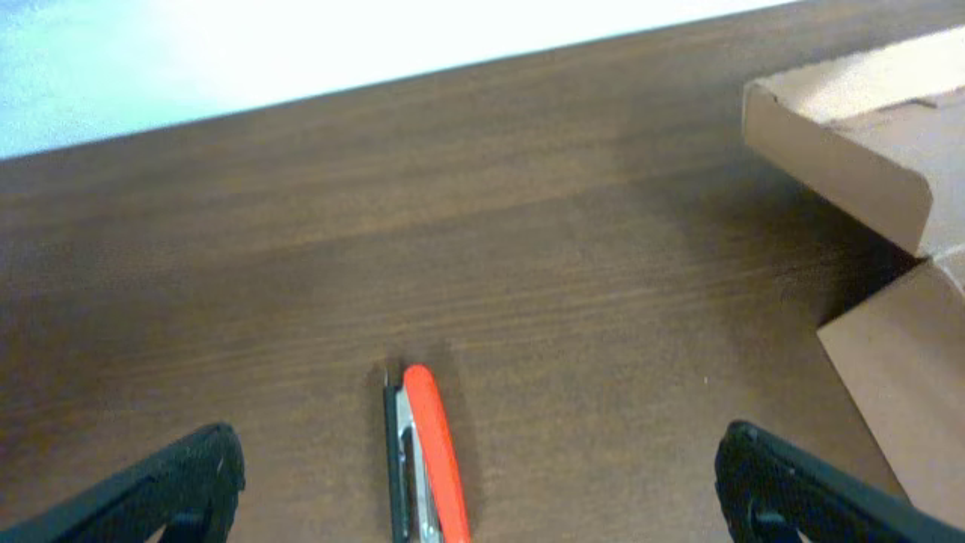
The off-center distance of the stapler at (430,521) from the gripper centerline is three centimetres to the left.
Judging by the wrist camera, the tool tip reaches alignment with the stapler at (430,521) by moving down.
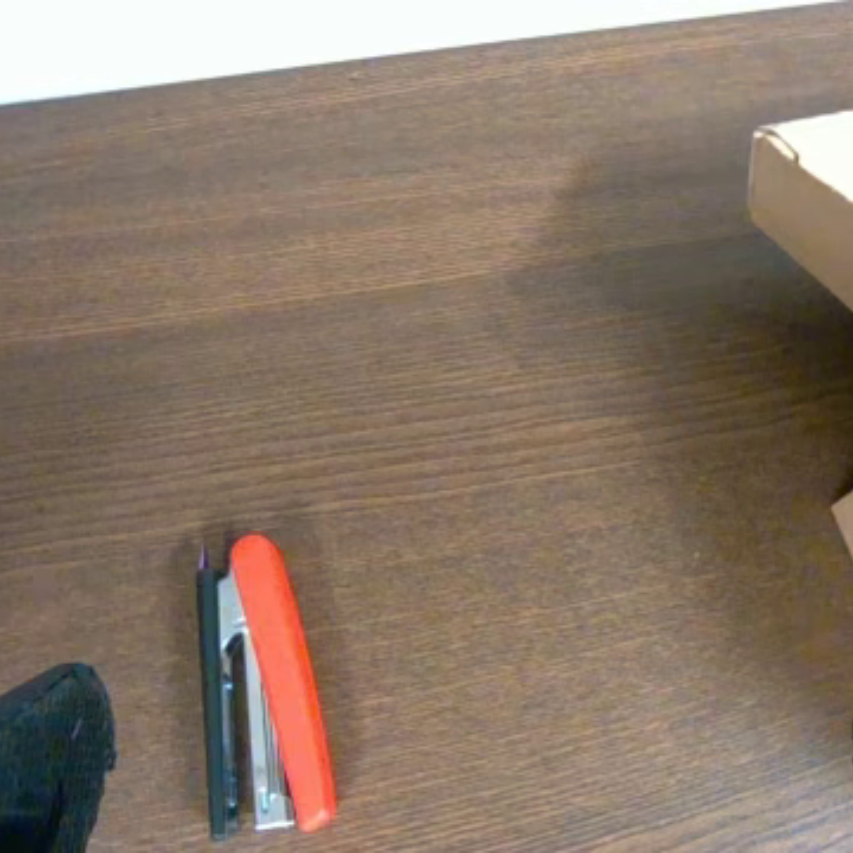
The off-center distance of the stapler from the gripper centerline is eight centimetres to the left.
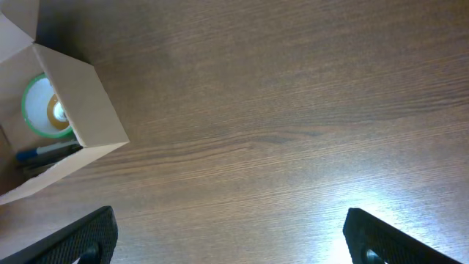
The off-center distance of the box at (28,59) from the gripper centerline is twenty-six centimetres to the left.
